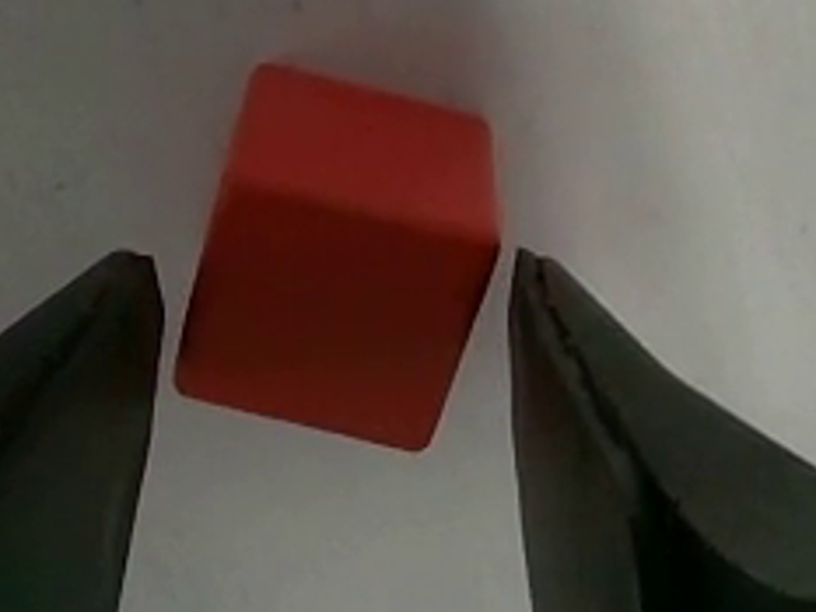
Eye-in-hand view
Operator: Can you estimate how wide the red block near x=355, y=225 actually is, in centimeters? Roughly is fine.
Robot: 3 centimeters
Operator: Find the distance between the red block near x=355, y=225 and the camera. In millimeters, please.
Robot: 139 millimeters
